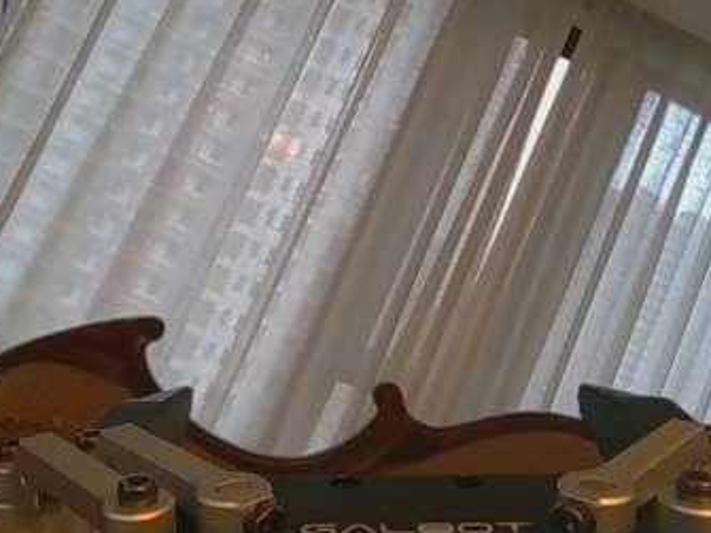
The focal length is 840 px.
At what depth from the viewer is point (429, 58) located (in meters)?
2.55

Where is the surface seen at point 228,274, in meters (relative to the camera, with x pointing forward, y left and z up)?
(2.441, 0.370, -0.021)

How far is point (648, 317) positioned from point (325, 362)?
1.04m

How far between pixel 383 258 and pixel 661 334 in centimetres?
93.6

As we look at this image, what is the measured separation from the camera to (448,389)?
2560mm

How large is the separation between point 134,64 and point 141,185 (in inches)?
14.00

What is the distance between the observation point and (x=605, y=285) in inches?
104.60

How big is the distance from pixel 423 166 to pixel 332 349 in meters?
0.62

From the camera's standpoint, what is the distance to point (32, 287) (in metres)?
2.35

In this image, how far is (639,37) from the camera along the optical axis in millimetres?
2684

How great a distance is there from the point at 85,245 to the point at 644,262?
5.637ft

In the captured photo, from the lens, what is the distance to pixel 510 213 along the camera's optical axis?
8.533 ft

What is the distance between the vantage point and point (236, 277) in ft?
8.03

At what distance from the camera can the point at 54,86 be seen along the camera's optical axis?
7.745ft

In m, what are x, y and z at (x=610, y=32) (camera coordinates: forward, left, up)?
(2.667, -0.827, 0.759)

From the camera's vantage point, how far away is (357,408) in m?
2.48

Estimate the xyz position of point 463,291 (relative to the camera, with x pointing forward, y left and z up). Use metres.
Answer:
(2.570, -0.331, -0.073)

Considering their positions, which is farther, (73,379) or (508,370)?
(508,370)

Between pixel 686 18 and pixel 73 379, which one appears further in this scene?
pixel 686 18

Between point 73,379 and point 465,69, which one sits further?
point 465,69

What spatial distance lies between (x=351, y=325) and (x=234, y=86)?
79.1 cm
